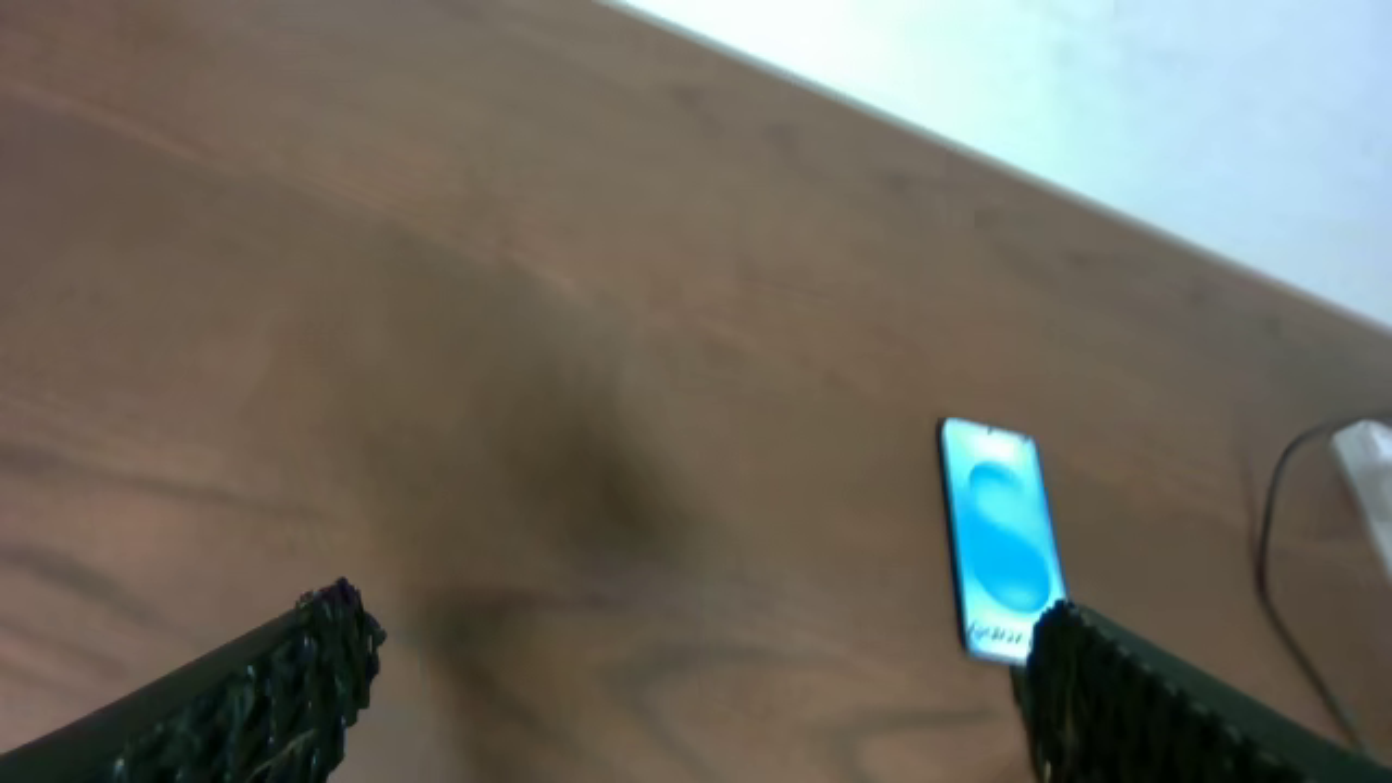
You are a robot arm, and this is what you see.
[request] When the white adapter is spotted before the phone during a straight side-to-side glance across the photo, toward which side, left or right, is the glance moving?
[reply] left
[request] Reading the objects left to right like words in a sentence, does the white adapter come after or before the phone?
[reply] after
